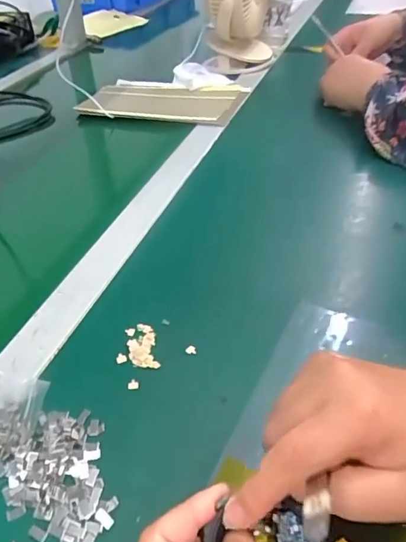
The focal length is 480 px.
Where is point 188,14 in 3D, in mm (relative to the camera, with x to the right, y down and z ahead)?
(-54, -883, 1559)

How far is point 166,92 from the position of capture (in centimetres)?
75.7

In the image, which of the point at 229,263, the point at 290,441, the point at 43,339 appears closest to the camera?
the point at 290,441

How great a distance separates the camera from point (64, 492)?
11.00 inches

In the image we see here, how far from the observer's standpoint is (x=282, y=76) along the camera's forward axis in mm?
797

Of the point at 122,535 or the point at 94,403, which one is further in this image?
the point at 94,403

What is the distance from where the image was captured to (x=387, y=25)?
0.75 meters

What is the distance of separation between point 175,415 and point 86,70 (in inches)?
38.90

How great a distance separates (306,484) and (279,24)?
34.26 inches

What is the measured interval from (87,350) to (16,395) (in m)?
0.06

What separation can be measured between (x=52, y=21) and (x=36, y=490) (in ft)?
3.63

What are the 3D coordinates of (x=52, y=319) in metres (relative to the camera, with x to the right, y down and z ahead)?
(-0.124, 0.038, 0.382)

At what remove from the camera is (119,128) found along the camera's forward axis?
69.6 centimetres

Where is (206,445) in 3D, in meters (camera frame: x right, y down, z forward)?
(0.001, 0.105, 0.303)

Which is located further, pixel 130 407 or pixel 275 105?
pixel 275 105

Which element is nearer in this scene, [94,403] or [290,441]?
[290,441]

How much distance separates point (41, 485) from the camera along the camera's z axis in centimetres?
28.0

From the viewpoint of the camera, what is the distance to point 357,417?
8.55 inches

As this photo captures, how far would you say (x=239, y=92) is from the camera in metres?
0.72

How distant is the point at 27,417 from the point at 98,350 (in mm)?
74

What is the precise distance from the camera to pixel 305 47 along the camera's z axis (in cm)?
90.1

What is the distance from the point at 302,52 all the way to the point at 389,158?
44.2 cm

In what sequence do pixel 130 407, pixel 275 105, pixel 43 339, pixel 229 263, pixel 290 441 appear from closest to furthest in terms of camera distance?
pixel 290 441, pixel 130 407, pixel 43 339, pixel 229 263, pixel 275 105
